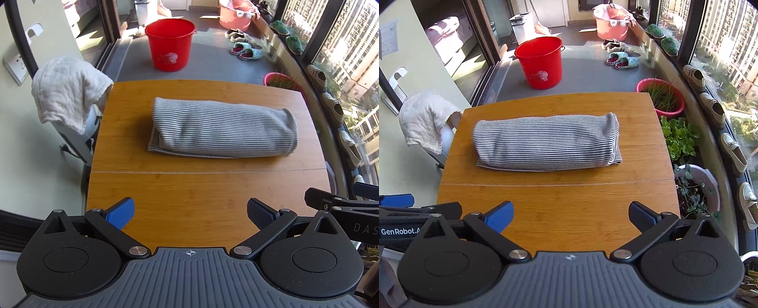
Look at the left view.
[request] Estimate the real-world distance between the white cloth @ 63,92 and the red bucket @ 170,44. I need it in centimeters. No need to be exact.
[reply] approximately 89 centimeters
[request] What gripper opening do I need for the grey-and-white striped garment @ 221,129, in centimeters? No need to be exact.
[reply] approximately 12 centimeters
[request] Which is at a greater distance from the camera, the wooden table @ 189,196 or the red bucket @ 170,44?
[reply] the red bucket
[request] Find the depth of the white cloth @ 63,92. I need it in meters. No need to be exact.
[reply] approximately 0.27 meters
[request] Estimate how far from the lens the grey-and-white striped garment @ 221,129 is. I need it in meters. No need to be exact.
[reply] approximately 0.34 meters
